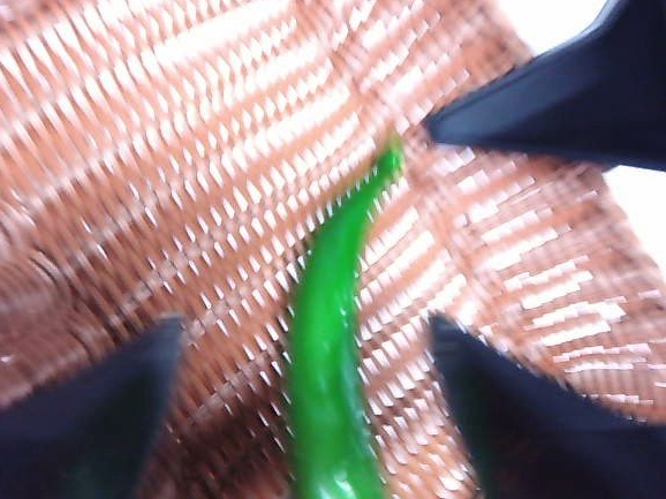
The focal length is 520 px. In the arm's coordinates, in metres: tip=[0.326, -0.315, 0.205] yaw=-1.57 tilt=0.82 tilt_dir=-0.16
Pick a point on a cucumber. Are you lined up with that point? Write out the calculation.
Cucumber: pixel (333, 384)
Going straight down, the gripper lands at: (290, 351)
Gap right in the image ≈ 0.012 m
Gap up in the image ≈ -0.010 m
Image right, in the arm's axes = (cos(yaw), sin(yaw)) = (cos(-1.57), sin(-1.57)) = (0.001, -1.000)
Image up, in the arm's axes = (-sin(yaw), cos(yaw)) = (1.000, 0.001)
Move = gap right × image right + gap up × image up = 0.012 × (0.001, -1.000) + (-0.010) × (1.000, 0.001) = (-0.010, -0.012) m
Target = tip + move = (0.326, -0.315) + (-0.010, -0.012) = (0.316, -0.327) m
Distance to move = √((-0.010)² + (-0.012)²) = 0.016 m
Lined up (within 0.02 m)? 0.016 < 0.02, so yes
